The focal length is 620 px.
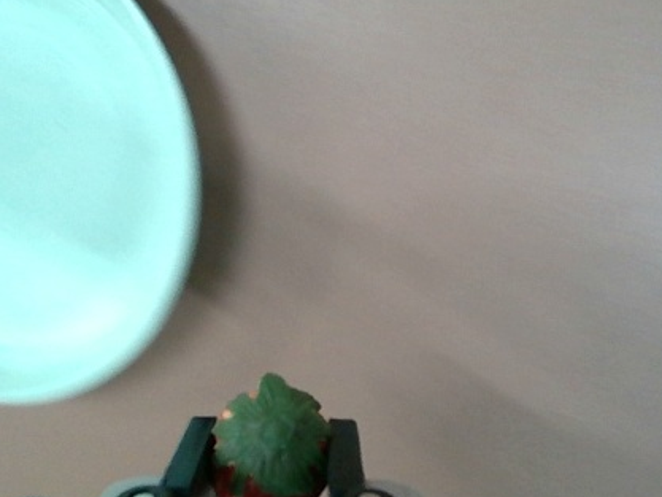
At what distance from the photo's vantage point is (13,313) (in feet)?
0.891

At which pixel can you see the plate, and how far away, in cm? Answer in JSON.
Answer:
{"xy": [116, 270], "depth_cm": 25.5}

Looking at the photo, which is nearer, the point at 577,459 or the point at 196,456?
the point at 196,456

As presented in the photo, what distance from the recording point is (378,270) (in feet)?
0.803

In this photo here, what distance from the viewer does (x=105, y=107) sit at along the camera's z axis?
0.244 meters

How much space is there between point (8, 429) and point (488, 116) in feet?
0.868

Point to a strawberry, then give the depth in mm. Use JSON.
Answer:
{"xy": [269, 450], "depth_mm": 138}

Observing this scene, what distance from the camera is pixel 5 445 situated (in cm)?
29.8

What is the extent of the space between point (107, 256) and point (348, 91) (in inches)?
4.78

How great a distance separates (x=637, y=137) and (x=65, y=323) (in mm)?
239

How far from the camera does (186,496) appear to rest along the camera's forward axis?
12.4cm

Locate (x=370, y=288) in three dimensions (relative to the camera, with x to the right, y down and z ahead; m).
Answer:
(0.016, 0.016, 0.247)

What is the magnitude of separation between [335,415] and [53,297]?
13.4cm

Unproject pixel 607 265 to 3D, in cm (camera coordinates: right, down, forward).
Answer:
(10.2, 0.6, 23.0)

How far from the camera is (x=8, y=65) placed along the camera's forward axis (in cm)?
24.9

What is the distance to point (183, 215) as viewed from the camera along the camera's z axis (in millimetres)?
229

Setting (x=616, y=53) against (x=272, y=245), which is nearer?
(x=616, y=53)

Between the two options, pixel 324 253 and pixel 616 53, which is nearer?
pixel 616 53

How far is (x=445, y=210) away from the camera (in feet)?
0.772
